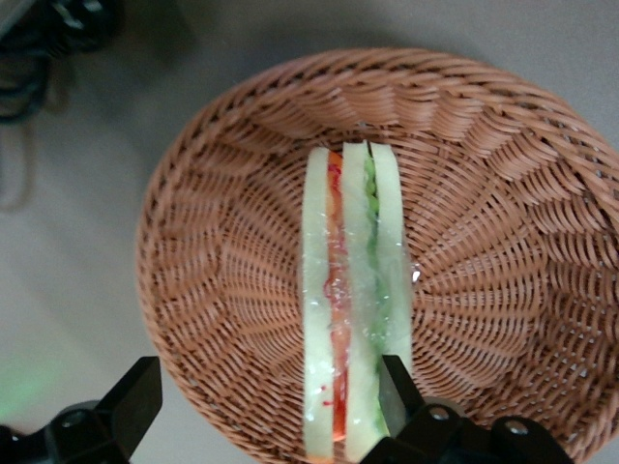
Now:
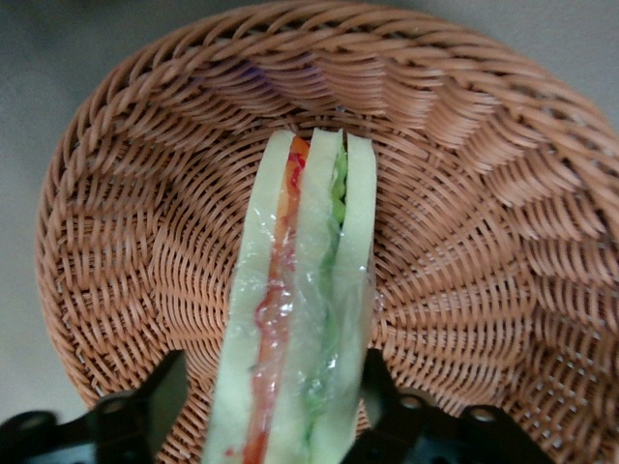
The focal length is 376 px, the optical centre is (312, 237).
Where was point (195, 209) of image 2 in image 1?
[254, 221]
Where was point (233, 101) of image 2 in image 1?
[278, 131]
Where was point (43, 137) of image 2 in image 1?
[121, 182]
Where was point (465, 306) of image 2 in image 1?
[488, 269]
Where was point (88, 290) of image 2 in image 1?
[176, 298]
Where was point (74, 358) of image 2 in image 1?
[171, 354]
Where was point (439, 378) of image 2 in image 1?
[475, 334]
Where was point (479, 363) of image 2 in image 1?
[507, 317]
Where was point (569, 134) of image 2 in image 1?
[541, 120]
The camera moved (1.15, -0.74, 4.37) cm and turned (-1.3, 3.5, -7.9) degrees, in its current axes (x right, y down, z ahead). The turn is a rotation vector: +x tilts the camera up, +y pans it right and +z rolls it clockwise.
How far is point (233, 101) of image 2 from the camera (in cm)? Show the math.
Same point in image 1: (278, 131)
Lens distortion: small
Corrected for the turn = (278, 131) rotated by (1.3, -3.5, 7.9) degrees = (270, 116)
Shift in x = 270 - 233 = 37 px
Pixels from centre = 270 - 312 = -42 px
Depth = (focal length * move right - pixels from centre * move ahead) / shift = (376 * 1.15 - (-42) * 4.37) / 37 = (432.4 - (-183.54)) / 37 = 615.94 / 37 = 16.6 cm
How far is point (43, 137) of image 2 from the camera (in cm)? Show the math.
Same point in image 1: (121, 182)
Lens distortion: small
Corrected for the turn = (121, 182) rotated by (1.3, -3.5, 7.9) degrees = (101, 143)
Shift in x = 101 - 43 = 58 px
Pixels from centre = 101 - 312 = -211 px
Depth = (focal length * move right - pixels from centre * move ahead) / shift = (376 * 1.15 - (-211) * 4.37) / 58 = (432.4 - (-922.07)) / 58 = 1354.47 / 58 = 23.4 cm
